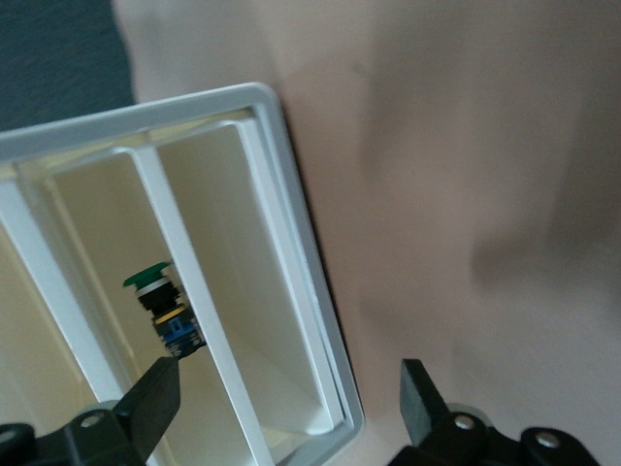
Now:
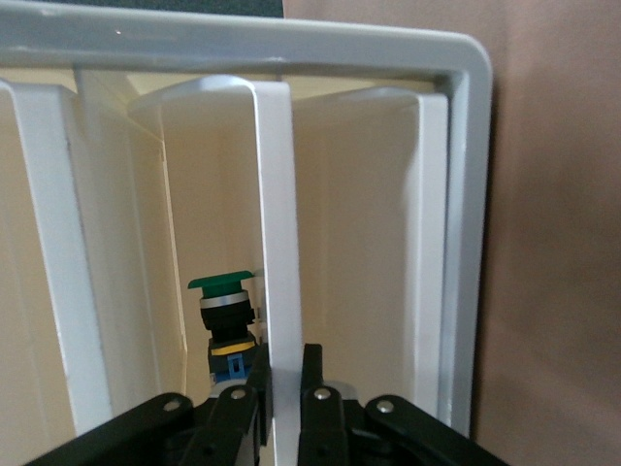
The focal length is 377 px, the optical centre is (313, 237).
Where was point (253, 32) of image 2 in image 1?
[120, 119]
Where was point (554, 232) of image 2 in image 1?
[333, 185]
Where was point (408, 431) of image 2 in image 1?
on the gripper
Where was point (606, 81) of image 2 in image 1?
[324, 102]
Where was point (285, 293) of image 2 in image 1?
[193, 268]
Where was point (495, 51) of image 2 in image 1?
[276, 84]
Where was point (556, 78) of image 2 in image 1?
[306, 100]
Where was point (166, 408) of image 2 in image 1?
on the gripper
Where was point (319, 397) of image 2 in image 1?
on the gripper
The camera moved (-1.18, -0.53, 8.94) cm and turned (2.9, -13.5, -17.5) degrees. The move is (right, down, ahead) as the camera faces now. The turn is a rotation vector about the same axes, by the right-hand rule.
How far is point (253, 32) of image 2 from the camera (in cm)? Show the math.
In image 1: (120, 119)
Lens distortion: small
Corrected for the turn = (120, 119) rotated by (-2.9, 13.5, 17.5) degrees = (259, 112)
Shift in y = 112 - 32 = 80 px
Pixels from centre = 112 - 237 = -125 px
Depth = (focal length * move down - pixels from centre * move ahead) / shift = (377 * (-0.53) - (-125) * 8.94) / 80 = (-199.81 - (-1117.5)) / 80 = 917.69 / 80 = 11.5 cm
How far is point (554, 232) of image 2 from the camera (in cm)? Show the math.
In image 1: (333, 185)
Lens distortion: small
Corrected for the turn = (333, 185) rotated by (-2.9, 13.5, 17.5) degrees = (436, 225)
Shift in x = 436 - 554 = -118 px
Pixels from centre = 436 - 313 = 123 px
Depth = (focal length * move right - pixels from centre * move ahead) / shift = (377 * (-1.18) - 123 * 8.94) / (-118) = (-444.86 - 1099.62) / (-118) = -1544.48 / (-118) = 13.1 cm
